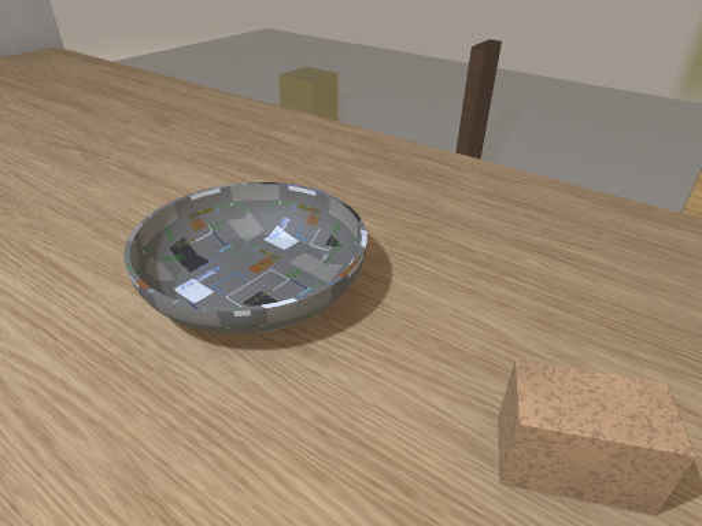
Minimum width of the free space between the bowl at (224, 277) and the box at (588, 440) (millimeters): 115
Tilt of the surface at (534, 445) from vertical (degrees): 0
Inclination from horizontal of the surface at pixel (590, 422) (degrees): 0
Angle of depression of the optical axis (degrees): 35
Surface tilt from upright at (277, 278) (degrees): 90
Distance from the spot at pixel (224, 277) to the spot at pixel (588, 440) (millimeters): 264
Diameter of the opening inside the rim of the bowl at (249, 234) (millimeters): 161
